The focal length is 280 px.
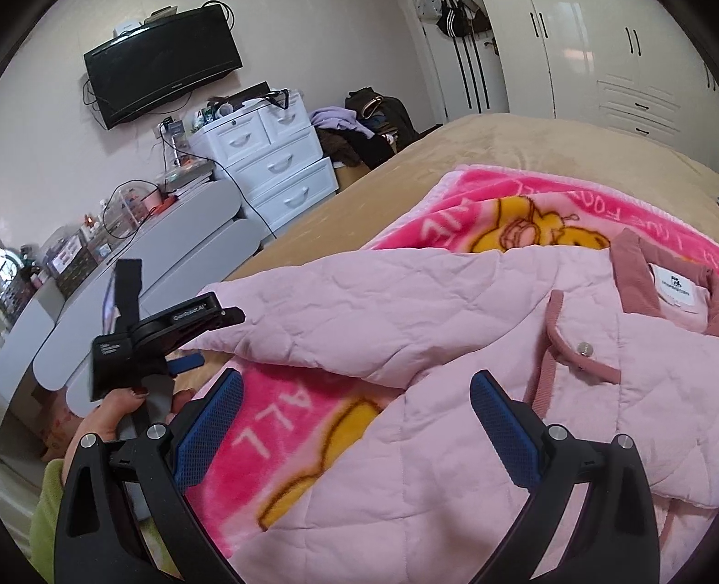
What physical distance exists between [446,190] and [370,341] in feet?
1.259

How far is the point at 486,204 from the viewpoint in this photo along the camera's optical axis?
0.383m

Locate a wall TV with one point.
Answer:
(163,63)

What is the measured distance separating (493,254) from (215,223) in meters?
1.040

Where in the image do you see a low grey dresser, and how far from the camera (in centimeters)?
[153,250], 83.1 centimeters

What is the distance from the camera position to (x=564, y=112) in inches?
54.98

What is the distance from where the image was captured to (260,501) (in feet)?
0.629

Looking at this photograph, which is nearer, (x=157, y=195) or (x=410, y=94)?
(x=157, y=195)

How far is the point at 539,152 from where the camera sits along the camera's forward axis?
2.027 ft

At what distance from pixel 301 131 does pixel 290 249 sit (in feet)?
3.299

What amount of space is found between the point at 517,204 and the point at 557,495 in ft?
1.411

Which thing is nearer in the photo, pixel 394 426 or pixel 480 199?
pixel 394 426

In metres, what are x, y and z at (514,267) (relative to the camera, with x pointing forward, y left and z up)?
(0.279, -0.173, 0.027)

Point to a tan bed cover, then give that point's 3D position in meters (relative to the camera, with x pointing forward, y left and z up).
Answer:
(496,141), at (0.745, -0.451, 0.495)

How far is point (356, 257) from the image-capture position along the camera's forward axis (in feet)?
1.152

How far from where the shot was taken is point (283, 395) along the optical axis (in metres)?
0.272

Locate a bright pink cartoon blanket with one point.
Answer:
(519, 200)

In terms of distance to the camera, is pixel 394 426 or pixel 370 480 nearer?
pixel 370 480

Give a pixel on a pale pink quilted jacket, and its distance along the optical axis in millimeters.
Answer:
[451,452], 172 millimeters

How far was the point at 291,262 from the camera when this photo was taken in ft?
1.617

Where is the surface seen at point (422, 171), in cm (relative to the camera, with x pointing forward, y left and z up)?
(64.9, -16.0, 30.3)

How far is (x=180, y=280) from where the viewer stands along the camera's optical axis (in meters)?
0.918
